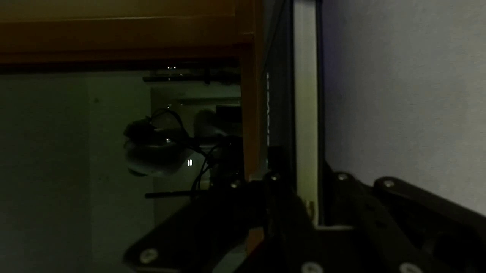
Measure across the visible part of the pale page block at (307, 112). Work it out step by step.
True span: about 1.0 cm
Edges: (295, 113), (318, 112)
Apparent span = sqrt((318 - 295)^2 + (113 - 112)^2) = 23 px
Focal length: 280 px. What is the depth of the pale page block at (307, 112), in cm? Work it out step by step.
Depth = focal length * true span / apparent span = 280 * 1.0 / 23 = 12.2 cm
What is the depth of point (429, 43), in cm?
20.7
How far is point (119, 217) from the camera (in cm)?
381.9
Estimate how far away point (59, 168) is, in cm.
321.5
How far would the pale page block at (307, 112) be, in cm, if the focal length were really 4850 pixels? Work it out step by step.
Depth = focal length * true span / apparent span = 4850 * 1.0 / 23 = 210.9 cm
